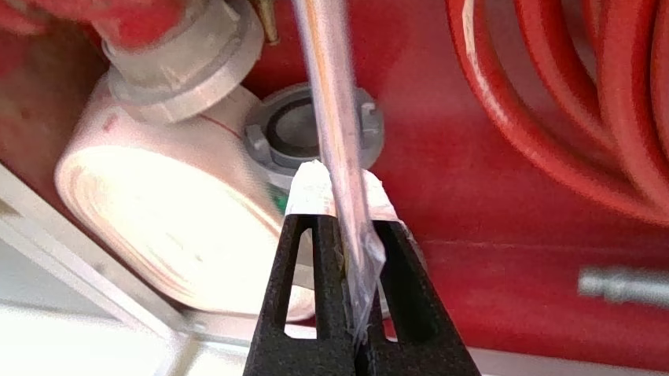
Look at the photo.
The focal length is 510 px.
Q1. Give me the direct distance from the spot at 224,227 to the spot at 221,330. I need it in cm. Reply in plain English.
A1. approx 18.6 cm

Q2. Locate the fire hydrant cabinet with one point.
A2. 496,153

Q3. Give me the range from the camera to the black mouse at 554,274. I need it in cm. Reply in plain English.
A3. I can't answer that: there isn't a black mouse in the photo.

